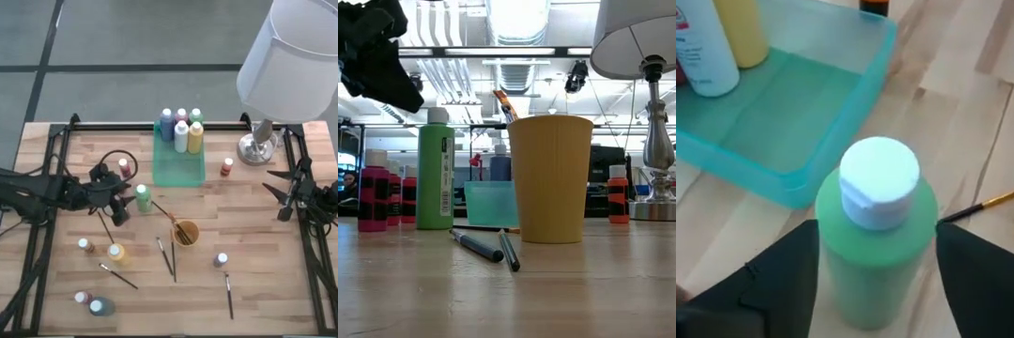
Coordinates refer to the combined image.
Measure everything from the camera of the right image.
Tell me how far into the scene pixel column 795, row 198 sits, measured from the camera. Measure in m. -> about 0.270 metres
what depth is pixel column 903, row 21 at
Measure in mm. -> about 425 millimetres
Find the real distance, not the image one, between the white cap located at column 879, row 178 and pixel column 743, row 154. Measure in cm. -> about 23.3 centimetres
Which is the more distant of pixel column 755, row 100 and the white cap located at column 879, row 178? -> pixel column 755, row 100
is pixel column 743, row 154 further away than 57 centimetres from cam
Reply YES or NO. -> NO
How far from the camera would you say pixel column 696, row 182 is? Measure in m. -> about 0.310 metres
